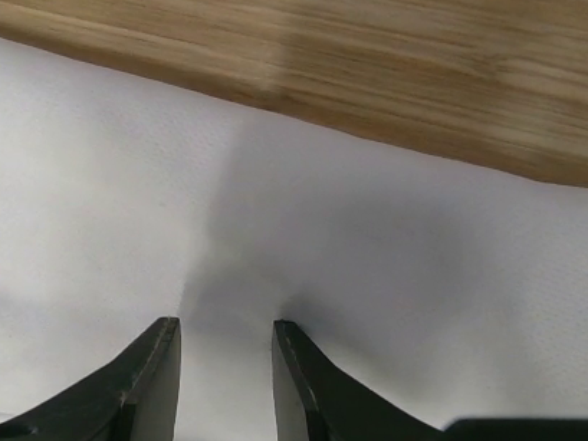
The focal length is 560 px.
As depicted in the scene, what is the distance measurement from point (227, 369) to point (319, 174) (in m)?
0.064

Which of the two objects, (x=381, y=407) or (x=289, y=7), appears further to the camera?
(x=289, y=7)

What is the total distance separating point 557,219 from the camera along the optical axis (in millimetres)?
130

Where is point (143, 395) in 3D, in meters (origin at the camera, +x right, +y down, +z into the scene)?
(-0.024, 0.028, 0.088)

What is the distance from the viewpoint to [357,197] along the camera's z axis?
137mm

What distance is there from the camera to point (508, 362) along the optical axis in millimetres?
143

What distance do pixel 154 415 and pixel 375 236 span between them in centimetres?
6.8

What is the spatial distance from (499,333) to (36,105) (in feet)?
0.433

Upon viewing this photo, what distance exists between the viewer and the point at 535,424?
0.118 feet

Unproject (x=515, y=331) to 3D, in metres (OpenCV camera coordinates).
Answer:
(0.053, 0.027, 0.140)

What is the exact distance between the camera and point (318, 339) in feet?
0.497

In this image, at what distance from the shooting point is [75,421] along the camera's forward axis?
7.4cm

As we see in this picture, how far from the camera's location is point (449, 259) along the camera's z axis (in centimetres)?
13.8

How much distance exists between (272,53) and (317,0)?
0.015 meters

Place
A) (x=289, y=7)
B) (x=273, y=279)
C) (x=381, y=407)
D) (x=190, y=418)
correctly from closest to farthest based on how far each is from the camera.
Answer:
(x=381, y=407) → (x=289, y=7) → (x=273, y=279) → (x=190, y=418)

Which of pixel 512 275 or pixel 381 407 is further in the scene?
pixel 512 275

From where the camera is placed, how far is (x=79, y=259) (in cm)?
15.8

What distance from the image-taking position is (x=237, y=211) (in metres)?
0.144

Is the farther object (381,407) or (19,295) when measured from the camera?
(19,295)

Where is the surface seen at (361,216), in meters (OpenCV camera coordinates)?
(0.016, -0.001, 0.138)

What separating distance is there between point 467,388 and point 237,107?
3.63 inches

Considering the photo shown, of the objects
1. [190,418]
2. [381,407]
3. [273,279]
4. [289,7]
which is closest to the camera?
[381,407]

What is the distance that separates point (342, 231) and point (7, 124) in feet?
0.312
